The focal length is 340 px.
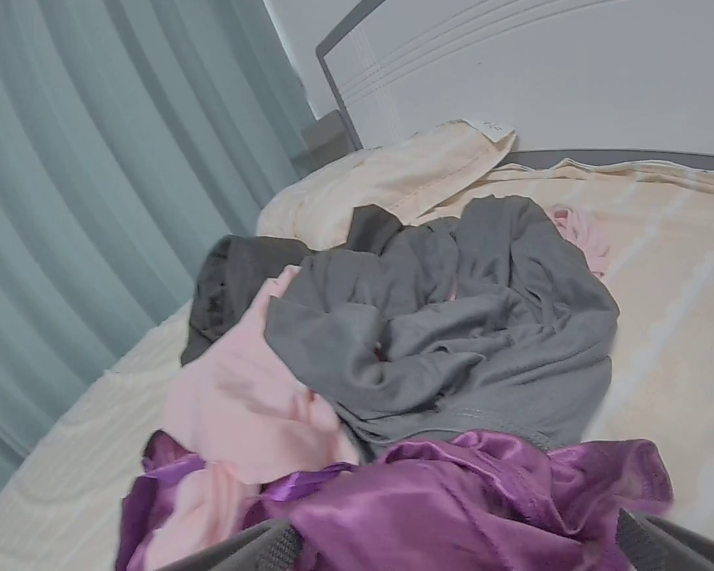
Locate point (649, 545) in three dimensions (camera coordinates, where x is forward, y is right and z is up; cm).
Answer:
(4.5, 6.7, -6.1)

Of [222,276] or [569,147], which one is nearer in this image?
[222,276]

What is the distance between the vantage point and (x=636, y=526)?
0.05 metres

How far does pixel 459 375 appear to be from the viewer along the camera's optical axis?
0.18 metres

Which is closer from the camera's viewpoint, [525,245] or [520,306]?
[520,306]

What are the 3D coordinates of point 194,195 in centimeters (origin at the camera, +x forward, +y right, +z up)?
(122.6, -58.9, 32.9)

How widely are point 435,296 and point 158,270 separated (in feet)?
4.00

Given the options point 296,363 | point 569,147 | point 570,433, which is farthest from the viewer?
point 569,147

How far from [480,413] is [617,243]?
261 millimetres

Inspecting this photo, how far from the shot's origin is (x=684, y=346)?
6.00 inches

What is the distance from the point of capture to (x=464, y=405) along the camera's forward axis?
0.510ft

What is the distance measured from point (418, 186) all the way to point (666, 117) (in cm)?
38.6

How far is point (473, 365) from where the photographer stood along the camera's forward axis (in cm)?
18.1

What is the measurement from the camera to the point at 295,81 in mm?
1301

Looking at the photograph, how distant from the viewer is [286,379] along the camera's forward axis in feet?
0.72

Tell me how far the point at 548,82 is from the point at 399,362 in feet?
1.76

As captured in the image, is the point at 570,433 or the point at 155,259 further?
the point at 155,259

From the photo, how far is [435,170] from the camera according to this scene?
22.22 inches

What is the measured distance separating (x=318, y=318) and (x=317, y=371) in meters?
0.05

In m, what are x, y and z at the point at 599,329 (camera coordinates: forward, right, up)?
(0.164, 0.140, -0.021)

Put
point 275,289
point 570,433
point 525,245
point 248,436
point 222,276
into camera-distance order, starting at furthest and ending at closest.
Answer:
point 222,276 > point 275,289 > point 525,245 > point 248,436 > point 570,433

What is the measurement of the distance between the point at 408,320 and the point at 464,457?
0.11 metres

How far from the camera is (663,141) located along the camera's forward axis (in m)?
0.34
